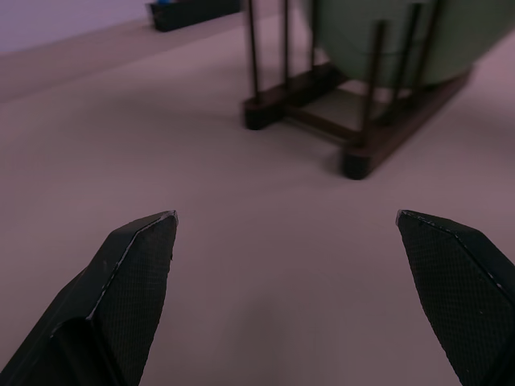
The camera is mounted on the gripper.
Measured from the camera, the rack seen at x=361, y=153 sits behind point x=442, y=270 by 134 millimetres.
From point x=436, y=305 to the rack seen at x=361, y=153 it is 145 millimetres.
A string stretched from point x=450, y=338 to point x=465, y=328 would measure 7 millimetres.
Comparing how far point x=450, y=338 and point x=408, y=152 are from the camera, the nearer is point x=450, y=338.
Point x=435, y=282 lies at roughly 81 millimetres from the camera.
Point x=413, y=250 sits 94 millimetres from the camera.
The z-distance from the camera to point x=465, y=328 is 69 millimetres.
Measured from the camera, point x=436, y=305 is 81 millimetres away.
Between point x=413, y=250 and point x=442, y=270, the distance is 16 millimetres.
